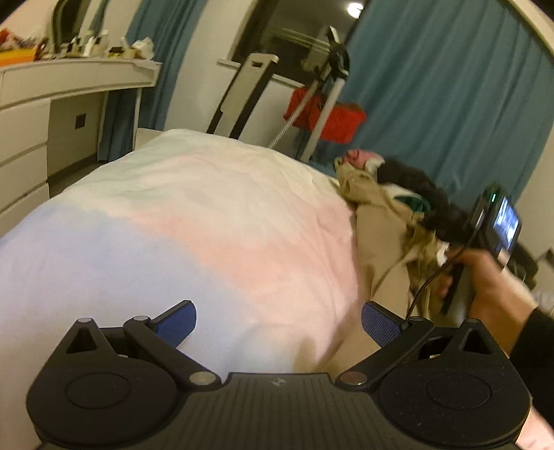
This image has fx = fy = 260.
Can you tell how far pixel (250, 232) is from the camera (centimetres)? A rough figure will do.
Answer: It's 30cm away.
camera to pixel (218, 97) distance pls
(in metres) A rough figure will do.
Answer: 1.51m or so.
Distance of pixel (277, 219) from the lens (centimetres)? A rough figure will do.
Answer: The camera is 35cm from pixel (277, 219).
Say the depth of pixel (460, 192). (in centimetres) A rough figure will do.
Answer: 151cm or so.
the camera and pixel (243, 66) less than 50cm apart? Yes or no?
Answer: no
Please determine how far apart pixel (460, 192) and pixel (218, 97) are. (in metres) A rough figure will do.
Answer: Approximately 1.83m.
